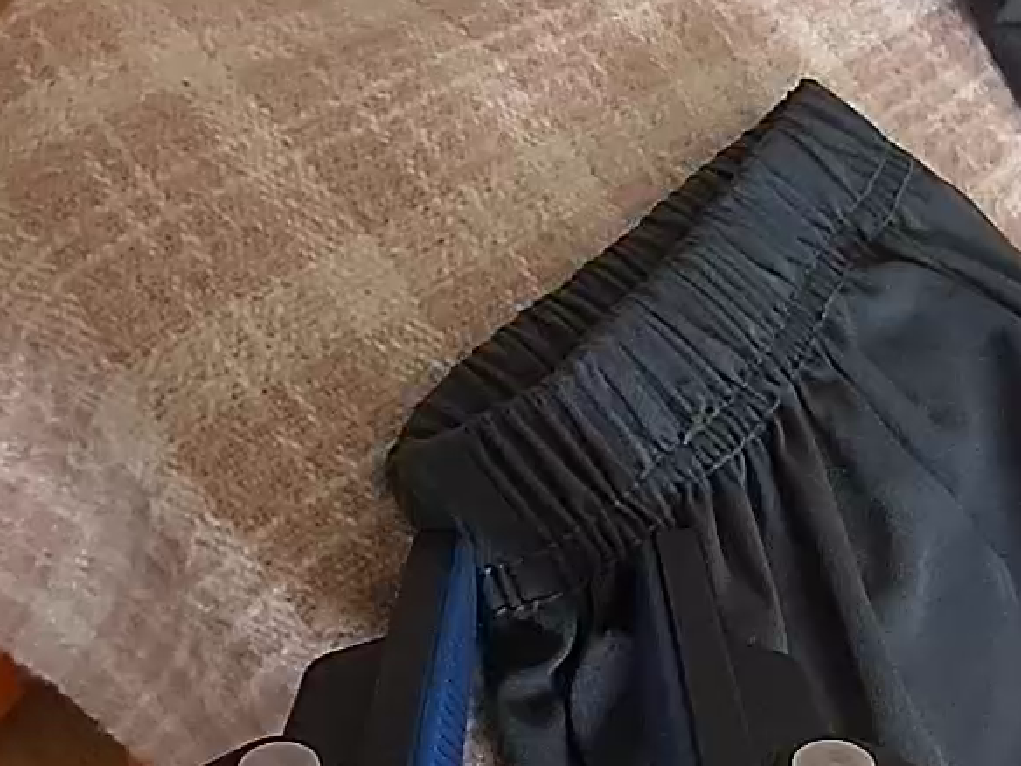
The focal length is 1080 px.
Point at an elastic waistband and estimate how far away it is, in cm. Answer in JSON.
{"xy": [572, 436], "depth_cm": 12.6}
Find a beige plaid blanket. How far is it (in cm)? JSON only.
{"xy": [135, 326], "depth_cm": 12.9}
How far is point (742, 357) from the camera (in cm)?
14.4
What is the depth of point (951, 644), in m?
0.14
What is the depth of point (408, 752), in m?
0.08
